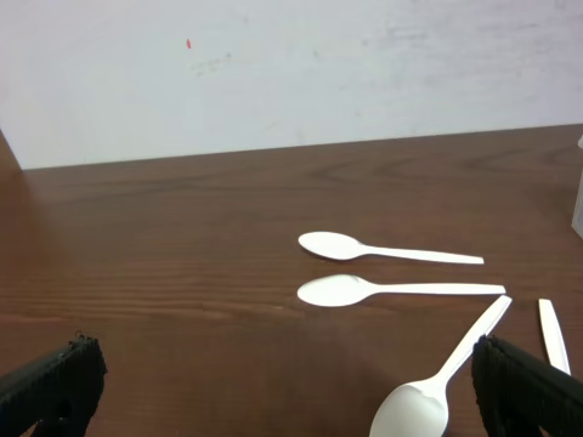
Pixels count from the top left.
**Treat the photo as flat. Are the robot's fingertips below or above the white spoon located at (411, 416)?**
above

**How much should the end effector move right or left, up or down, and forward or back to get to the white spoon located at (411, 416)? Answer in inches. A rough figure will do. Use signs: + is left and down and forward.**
(-3, 6, 4)

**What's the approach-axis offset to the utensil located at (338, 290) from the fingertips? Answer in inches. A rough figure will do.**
8

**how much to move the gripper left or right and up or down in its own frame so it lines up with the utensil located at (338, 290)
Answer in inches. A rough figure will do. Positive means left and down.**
(-2, 5)

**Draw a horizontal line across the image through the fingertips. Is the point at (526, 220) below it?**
no

